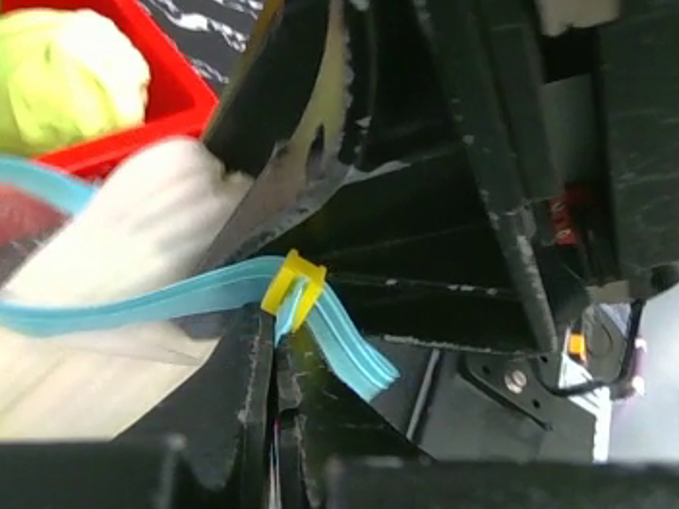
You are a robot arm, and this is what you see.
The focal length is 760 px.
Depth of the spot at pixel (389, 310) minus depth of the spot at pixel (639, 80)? 2.5 in
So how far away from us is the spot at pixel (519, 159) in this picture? 3.9 in
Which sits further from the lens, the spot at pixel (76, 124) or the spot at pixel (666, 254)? the spot at pixel (76, 124)
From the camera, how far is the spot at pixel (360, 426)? 3.5 in
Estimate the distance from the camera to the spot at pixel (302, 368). 4.3 in
